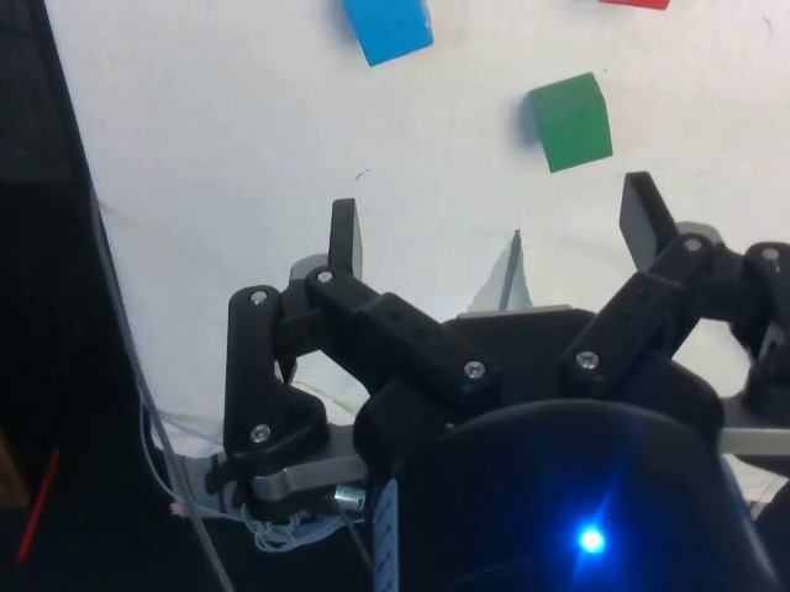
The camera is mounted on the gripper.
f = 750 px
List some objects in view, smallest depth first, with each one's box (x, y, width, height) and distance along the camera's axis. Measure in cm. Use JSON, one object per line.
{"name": "blue cube", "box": [343, 0, 90, 67], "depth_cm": 51.6}
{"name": "green cube", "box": [530, 73, 83, 100], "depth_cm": 56.9}

